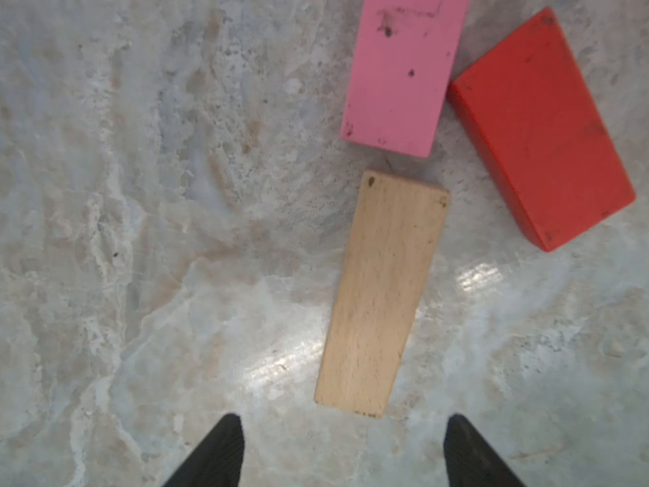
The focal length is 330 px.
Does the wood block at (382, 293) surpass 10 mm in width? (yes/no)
yes
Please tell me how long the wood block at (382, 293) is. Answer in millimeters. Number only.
92
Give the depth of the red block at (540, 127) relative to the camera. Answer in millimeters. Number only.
99
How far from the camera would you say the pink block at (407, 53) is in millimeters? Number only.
96
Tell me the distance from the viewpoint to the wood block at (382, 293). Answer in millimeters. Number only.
120
